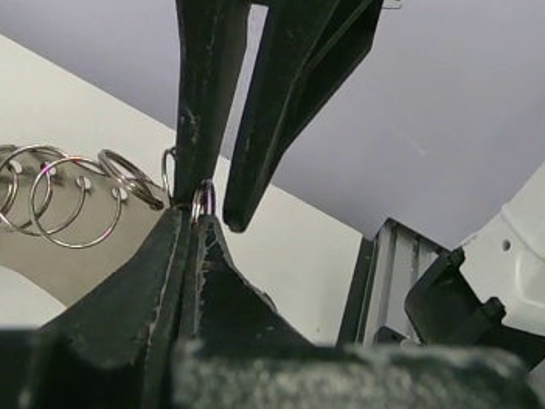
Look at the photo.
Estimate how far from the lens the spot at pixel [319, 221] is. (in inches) 27.6 inches.
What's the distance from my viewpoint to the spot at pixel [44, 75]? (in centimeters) 68.2 centimeters.
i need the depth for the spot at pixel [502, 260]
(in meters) 0.399 meters.
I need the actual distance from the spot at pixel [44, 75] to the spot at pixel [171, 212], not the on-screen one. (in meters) 0.611 meters.
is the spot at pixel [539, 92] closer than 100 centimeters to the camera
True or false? True.
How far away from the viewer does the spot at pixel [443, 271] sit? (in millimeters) 432 millimeters.
